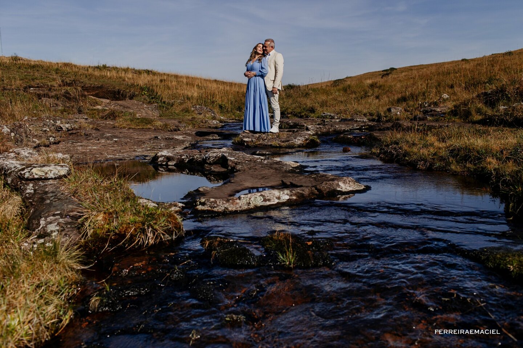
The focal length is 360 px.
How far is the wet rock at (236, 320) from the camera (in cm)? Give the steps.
Edge pixels: (224, 317), (245, 320)
True size ≈ 14.5 cm
Apparent size = √((245 - 224)² + (320 - 317)²) = 21 px
Distance = focal length × true size / apparent size = 360 × 14.5 / 21 = 248.6 cm
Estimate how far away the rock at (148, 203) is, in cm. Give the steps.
Edge pixels: (137, 199), (157, 206)
True size ≈ 25.3 cm
Apparent size = √((157 - 137)² + (206 - 199)²) = 21 px
Distance = focal length × true size / apparent size = 360 × 25.3 / 21 = 433.7 cm
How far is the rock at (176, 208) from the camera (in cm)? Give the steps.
Edge pixels: (164, 203), (183, 209)
True size ≈ 25.4 cm
Apparent size = √((183 - 164)² + (209 - 203)²) = 20 px
Distance = focal length × true size / apparent size = 360 × 25.4 / 20 = 457.2 cm
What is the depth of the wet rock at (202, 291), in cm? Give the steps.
Edge pixels: (190, 291), (214, 291)
True size ≈ 19.5 cm
Apparent size = 214 - 190 = 24 px
Distance = focal length × true size / apparent size = 360 × 19.5 / 24 = 292.5 cm
